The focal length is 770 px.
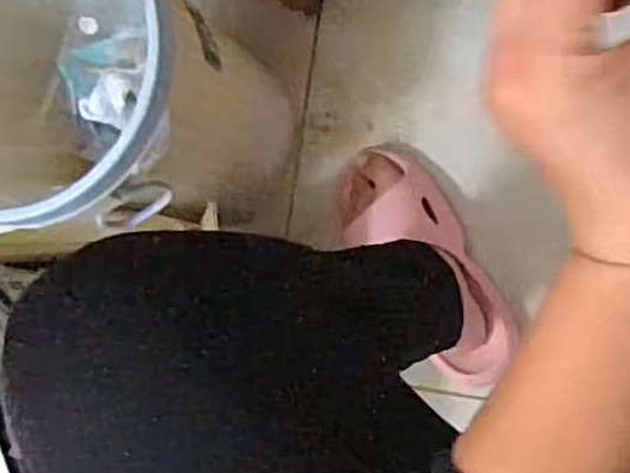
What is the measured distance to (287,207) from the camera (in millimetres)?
808

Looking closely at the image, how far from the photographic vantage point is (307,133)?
2.680 ft

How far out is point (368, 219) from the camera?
73.6 cm

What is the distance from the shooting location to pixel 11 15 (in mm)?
716

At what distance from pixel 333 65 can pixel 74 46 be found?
0.750ft

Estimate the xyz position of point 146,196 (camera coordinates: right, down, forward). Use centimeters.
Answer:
(-11.6, -2.8, 63.2)

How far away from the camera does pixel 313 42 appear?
82.2 centimetres

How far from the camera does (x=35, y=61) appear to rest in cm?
73.4

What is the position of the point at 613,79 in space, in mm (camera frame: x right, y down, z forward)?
(80, -43, 198)

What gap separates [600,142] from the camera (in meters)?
0.204

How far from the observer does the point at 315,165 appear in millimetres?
814

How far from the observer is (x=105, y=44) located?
0.753 meters

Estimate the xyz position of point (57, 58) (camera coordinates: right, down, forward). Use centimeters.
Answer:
(-20.2, -14.6, 74.1)
